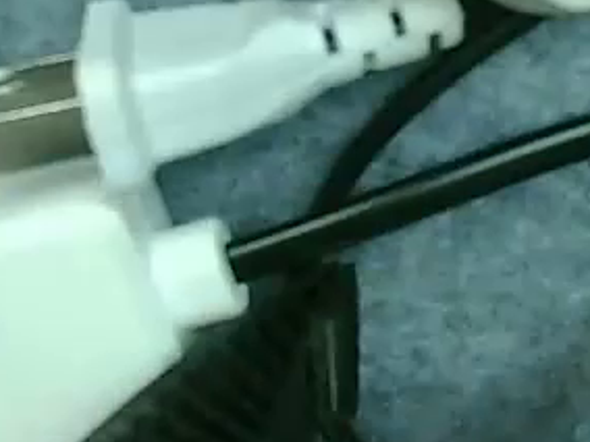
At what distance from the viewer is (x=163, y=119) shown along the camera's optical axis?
10.9cm

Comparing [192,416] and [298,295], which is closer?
[192,416]

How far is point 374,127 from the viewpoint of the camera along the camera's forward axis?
0.417 ft

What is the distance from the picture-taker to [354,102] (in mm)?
131

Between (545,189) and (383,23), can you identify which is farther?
(545,189)

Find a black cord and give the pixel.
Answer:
(572,156)

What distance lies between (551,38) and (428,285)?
0.141 feet

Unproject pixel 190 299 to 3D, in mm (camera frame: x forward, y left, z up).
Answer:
(121, 13, -10)

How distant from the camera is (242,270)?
0.123m

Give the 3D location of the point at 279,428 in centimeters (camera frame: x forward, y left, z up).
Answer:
(10.4, 0.1, -2.2)

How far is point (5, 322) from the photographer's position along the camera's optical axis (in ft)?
0.396

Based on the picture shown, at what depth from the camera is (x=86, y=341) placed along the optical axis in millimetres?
121

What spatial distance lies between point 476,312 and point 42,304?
0.065 metres

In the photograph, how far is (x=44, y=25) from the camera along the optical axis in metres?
0.127

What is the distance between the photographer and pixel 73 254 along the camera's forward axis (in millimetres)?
116

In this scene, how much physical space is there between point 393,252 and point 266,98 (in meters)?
0.042

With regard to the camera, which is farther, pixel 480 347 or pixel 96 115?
pixel 480 347

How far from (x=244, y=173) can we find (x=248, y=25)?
0.105 feet
